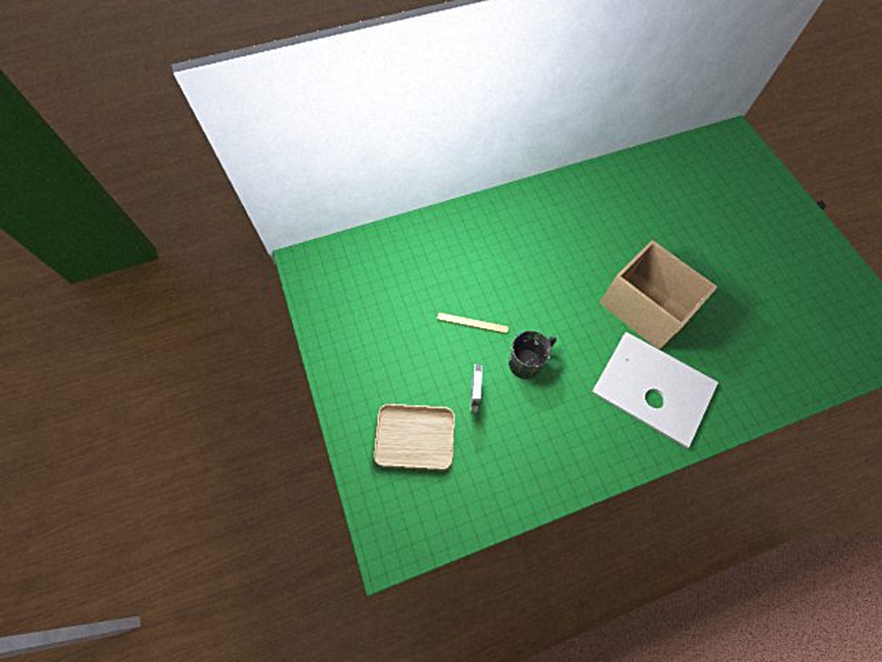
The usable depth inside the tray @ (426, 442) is 0.022 metres.
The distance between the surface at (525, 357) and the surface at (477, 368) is 0.157 metres.
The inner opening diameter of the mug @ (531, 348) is 0.076 metres.
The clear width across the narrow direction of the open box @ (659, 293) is 0.117 metres.
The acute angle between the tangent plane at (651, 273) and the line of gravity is 1 deg.
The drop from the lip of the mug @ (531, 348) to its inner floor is 0.085 metres.
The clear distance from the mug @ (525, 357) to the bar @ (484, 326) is 0.043 metres.
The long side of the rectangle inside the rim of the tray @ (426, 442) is 0.150 metres.
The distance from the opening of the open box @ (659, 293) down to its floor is 0.114 metres.
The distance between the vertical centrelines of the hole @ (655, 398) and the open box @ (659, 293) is 0.218 metres.
